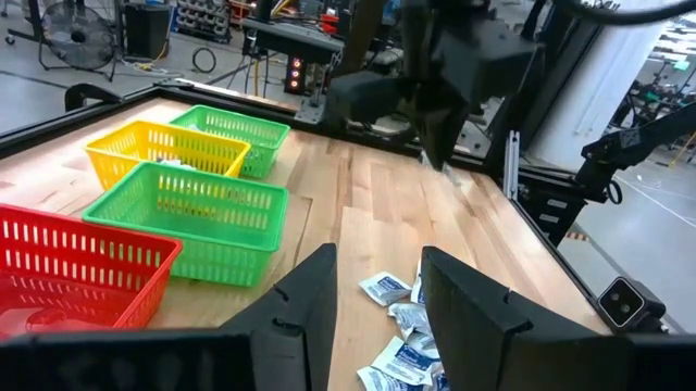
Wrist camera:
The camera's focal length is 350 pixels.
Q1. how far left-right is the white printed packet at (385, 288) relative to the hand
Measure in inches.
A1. right by 1.0 inches

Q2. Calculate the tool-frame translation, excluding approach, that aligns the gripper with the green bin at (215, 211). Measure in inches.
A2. left by 6.4 inches, then down by 3.7 inches

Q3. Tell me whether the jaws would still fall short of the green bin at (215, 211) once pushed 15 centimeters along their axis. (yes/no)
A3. yes

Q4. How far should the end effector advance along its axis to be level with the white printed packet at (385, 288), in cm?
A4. approximately 22.6 centimeters

